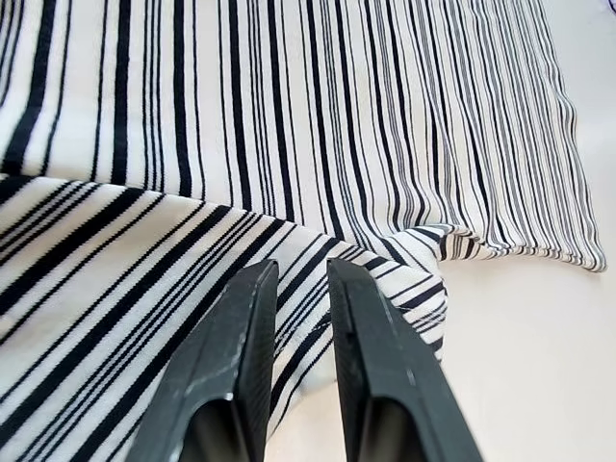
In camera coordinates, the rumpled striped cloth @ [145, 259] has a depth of 95 mm.
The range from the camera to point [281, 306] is 110 mm.
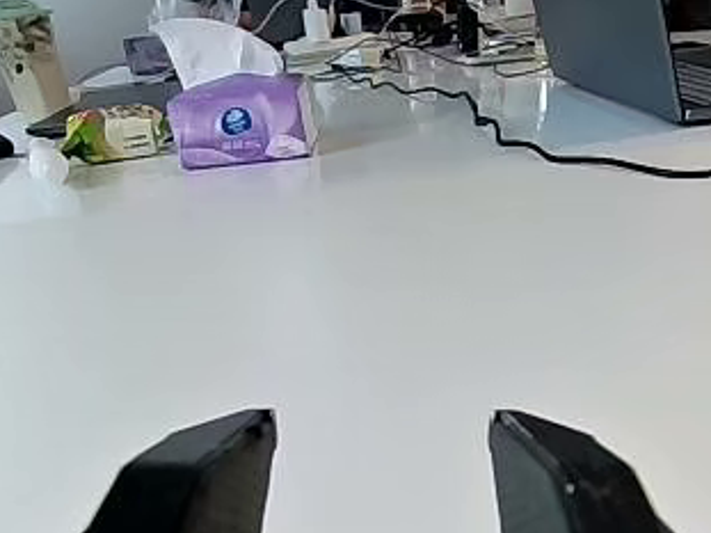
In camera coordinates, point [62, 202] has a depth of 638 mm.
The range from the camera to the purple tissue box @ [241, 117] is 689 mm.
